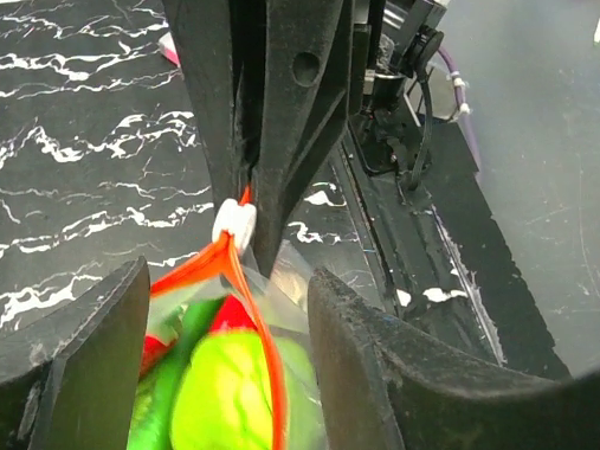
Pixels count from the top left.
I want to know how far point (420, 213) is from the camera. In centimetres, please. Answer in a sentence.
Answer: The picture puts point (420, 213) at a depth of 51.2 cm.
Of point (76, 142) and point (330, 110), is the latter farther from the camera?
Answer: No.
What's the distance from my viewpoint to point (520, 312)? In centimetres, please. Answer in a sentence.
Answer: The camera is separated from point (520, 312) by 47.8 cm.
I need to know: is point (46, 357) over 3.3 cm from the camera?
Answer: Yes.
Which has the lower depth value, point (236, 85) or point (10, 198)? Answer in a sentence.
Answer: Between point (236, 85) and point (10, 198), the one more in the foreground is point (236, 85).
